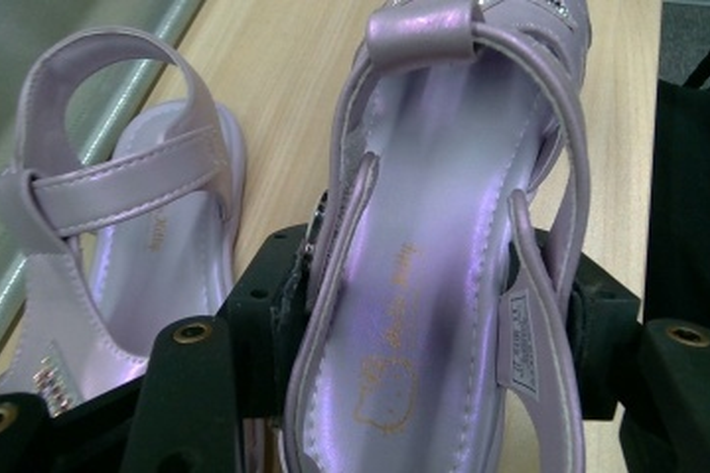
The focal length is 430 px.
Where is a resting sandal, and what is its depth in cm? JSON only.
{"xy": [458, 113], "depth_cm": 9.6}
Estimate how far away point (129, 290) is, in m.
0.149
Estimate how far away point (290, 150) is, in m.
0.179
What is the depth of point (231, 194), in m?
0.157
